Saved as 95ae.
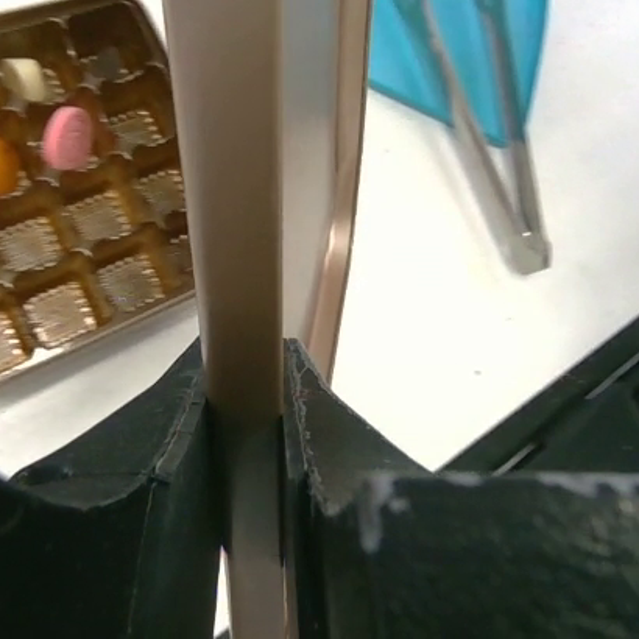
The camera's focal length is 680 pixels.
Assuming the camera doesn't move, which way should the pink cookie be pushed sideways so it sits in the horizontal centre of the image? Right.
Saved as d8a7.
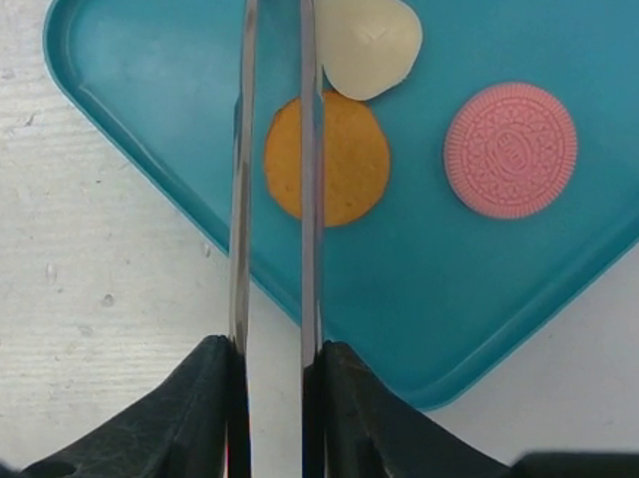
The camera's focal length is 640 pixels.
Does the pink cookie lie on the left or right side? Right.
